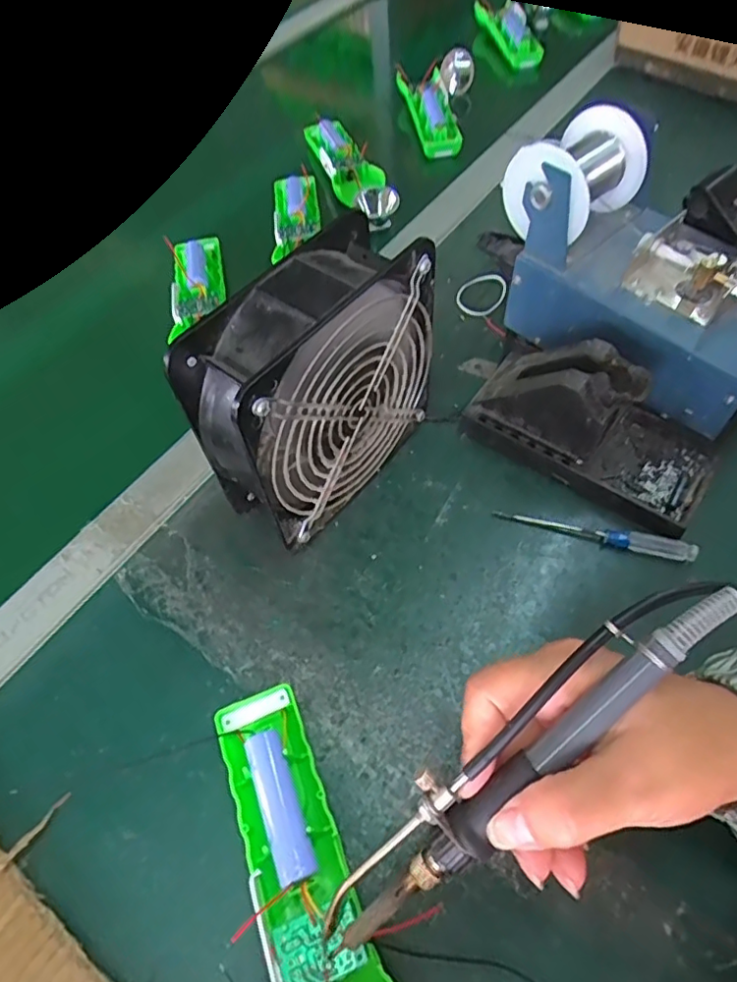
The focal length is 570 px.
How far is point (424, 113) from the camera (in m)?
0.641
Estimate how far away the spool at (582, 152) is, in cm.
37.9
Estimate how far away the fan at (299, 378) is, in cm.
33.6
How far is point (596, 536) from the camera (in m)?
0.351
